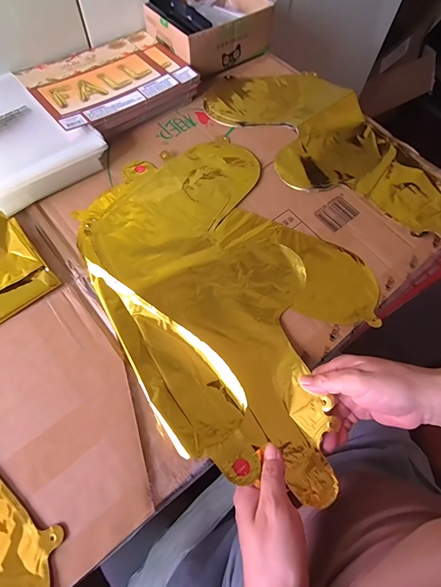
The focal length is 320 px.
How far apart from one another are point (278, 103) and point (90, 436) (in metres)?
0.559

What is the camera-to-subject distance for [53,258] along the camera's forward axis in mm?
399

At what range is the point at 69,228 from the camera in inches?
16.51

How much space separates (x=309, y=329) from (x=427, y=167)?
0.345 meters

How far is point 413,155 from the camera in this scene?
0.512 metres

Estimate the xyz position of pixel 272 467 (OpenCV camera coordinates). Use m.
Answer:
(0.047, 0.156, 0.291)

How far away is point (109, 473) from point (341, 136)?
54.8 cm

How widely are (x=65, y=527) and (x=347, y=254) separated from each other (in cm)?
41.9

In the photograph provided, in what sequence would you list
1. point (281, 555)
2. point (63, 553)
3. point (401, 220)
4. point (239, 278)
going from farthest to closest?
point (401, 220), point (239, 278), point (63, 553), point (281, 555)

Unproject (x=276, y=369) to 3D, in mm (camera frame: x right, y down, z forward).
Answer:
(60, 82, 351)

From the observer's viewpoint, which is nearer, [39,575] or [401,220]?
[39,575]

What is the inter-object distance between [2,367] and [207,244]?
263 millimetres

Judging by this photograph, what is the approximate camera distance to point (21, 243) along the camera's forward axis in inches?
15.28

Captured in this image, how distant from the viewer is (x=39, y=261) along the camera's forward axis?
0.380 m

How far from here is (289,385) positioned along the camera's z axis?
0.343 metres

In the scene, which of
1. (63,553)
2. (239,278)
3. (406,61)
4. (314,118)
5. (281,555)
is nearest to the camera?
(281,555)

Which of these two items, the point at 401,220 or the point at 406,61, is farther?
the point at 406,61

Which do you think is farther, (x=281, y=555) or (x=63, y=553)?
(x=63, y=553)

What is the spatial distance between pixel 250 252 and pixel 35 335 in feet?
0.868

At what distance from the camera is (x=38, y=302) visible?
369 mm

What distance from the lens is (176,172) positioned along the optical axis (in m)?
0.466

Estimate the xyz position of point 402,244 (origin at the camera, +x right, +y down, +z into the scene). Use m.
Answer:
(0.247, -0.066, 0.441)

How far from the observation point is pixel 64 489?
29.5cm
